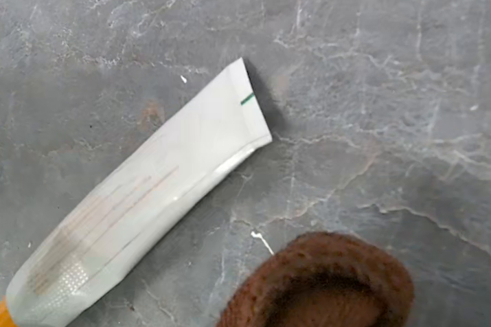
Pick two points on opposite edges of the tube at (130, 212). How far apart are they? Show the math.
Physical size ≈ 3.7 cm
Edge pixels: (102, 181), (157, 241)
Apparent size = √((157 - 102)² + (241 - 181)²) = 81 px
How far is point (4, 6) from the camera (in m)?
0.39
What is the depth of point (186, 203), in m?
0.19
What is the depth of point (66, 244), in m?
0.20
